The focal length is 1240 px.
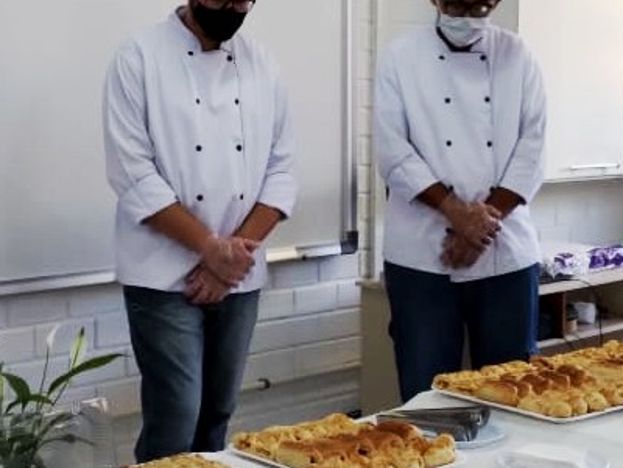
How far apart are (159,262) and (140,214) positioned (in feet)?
0.44

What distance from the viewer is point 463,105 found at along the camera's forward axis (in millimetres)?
3515

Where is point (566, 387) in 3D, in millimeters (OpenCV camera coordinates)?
(519, 315, 2570)

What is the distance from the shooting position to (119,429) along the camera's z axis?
391 cm

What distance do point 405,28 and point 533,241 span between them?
1435 mm

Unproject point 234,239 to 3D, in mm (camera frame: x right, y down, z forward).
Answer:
(-193, 14, 3093)

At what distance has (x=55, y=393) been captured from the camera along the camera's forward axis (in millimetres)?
1979

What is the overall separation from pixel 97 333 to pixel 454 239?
1162 mm

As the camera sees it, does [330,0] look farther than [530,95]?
Yes

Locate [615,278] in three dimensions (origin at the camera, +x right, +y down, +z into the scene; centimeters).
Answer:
(117, 17, 487)

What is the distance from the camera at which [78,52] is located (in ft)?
12.1

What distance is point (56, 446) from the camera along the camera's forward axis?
1839 millimetres

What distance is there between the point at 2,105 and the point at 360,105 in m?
1.50

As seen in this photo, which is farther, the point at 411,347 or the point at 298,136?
the point at 298,136

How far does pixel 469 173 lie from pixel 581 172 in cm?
177

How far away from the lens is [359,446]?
2.13 meters

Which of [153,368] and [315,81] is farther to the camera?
[315,81]

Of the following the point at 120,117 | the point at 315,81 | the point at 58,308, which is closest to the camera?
the point at 120,117

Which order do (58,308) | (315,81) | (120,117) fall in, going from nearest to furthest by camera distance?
(120,117) < (58,308) < (315,81)

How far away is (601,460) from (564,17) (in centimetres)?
309

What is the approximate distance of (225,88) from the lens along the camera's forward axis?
10.6 ft

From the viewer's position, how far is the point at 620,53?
528 centimetres

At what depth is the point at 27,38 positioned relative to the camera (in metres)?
3.57
